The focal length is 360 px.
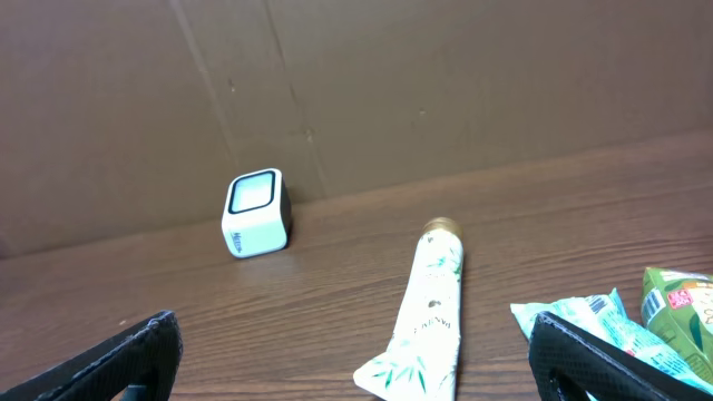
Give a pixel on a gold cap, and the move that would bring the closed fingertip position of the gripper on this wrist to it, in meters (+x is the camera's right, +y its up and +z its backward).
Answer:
(443, 225), offset (0.099, 0.006, -0.301)

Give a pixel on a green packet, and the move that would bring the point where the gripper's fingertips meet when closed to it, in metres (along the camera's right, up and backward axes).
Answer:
[680, 301], offset (0.219, -0.034, -0.144)

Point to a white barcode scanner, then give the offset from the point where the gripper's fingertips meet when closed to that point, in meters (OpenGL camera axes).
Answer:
(256, 212), offset (-0.139, 0.016, -0.426)

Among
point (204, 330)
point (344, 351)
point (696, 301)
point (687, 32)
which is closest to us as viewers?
point (696, 301)

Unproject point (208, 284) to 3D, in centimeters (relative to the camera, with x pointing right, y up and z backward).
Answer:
(-19.9, -11.8, -49.6)

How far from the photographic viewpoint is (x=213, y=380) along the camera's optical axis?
0.338m

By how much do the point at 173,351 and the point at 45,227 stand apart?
3.052 feet

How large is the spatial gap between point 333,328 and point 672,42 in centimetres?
60.6

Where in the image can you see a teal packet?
(585,323)

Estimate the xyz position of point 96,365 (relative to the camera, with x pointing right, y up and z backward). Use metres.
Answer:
(-0.047, -0.031, -0.066)

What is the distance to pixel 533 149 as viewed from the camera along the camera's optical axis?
0.594 metres

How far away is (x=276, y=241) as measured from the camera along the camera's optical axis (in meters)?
0.525

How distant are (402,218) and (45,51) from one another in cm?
66.5

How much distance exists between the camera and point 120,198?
0.725 meters

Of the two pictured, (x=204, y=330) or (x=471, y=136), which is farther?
(x=471, y=136)

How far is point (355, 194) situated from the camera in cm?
64.8

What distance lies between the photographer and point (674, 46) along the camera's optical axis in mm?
509

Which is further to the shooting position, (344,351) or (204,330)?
(204,330)

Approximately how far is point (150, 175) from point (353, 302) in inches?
20.50

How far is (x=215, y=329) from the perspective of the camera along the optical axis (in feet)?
1.329

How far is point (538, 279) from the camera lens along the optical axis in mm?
350

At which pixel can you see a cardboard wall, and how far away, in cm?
(447, 77), 56.1 cm
